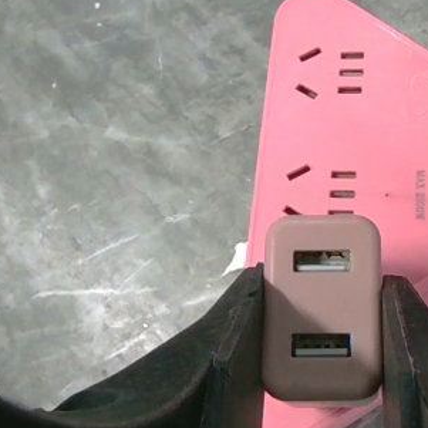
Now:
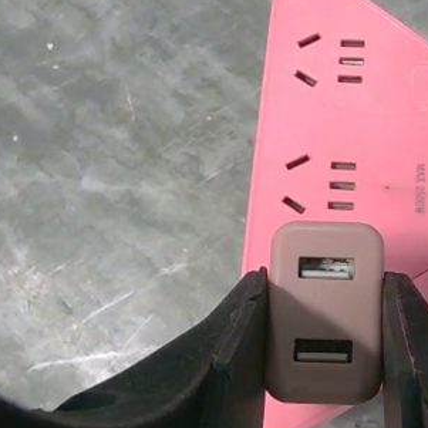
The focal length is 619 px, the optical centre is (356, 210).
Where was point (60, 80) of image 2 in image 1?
[101, 36]
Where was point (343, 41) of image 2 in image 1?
moved
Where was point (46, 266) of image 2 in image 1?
[63, 203]
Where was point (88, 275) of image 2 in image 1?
[99, 215]
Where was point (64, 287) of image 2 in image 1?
[76, 225]
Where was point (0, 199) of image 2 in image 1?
[33, 139]
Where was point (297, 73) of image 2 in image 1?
moved
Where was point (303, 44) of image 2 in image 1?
moved
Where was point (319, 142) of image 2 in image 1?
moved
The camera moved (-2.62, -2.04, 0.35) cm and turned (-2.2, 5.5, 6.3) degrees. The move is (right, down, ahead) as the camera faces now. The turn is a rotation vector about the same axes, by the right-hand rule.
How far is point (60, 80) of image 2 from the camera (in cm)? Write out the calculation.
Match in image 1: (101, 36)
Lens distortion: small
Corrected for the turn = (101, 36) rotated by (2.2, -5.5, -6.3) degrees = (5, 35)
Parallax in x = 5 - 60 = -55 px
Pixels from centre = 5 - 356 = -351 px
Depth = (focal length * move right - pixels from centre * move ahead) / parallax = (619 * (-2.62) - (-351) * 0.35) / (-55) = (-1621.78 - (-122.85)) / (-55) = -1498.93 / (-55) = 27.3 cm
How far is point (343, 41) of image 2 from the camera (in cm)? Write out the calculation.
Match in image 1: it moved, so can't triangulate
Depth by eye ≈ 20.1 cm
